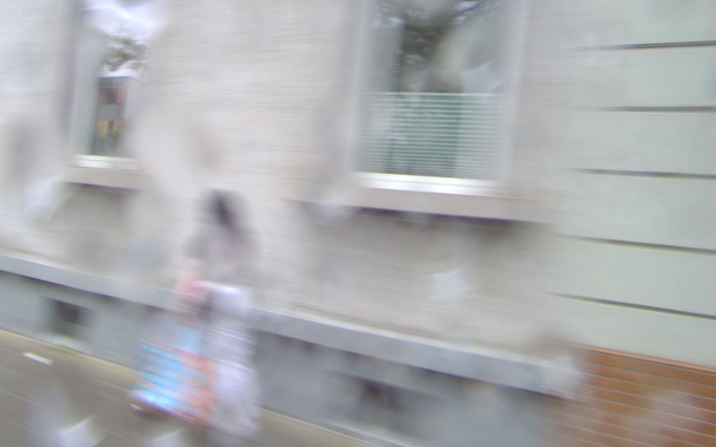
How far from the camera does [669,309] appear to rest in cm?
339

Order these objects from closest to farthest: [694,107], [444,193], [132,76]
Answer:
1. [694,107]
2. [444,193]
3. [132,76]

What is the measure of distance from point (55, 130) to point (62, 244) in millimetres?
1075

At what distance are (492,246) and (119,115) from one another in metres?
6.00

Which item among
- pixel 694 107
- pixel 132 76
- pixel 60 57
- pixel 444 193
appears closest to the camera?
pixel 694 107

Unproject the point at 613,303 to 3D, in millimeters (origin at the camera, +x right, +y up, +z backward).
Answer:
(1422, -437, -3496)

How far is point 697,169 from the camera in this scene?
11.1 ft

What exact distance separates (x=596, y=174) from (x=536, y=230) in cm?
44

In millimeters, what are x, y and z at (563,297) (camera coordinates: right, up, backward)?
(1175, -419, -3571)

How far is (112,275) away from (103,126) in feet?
5.96

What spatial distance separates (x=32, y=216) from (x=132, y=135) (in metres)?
2.84

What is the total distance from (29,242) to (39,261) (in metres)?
0.29

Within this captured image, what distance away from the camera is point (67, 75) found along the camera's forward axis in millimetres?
5410

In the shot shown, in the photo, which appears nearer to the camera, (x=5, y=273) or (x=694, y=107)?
(x=694, y=107)

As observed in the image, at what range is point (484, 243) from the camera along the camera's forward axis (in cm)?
377

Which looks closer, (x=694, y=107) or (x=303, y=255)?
(x=694, y=107)

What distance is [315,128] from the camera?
14.2 ft

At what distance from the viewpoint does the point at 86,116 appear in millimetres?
5611

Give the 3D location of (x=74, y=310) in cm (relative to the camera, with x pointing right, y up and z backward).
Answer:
(-268, -79, -522)

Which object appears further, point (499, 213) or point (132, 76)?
point (132, 76)

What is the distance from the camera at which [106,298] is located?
16.4ft

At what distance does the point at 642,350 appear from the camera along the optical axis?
3.39 meters

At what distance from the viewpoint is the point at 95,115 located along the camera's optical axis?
5.79 meters
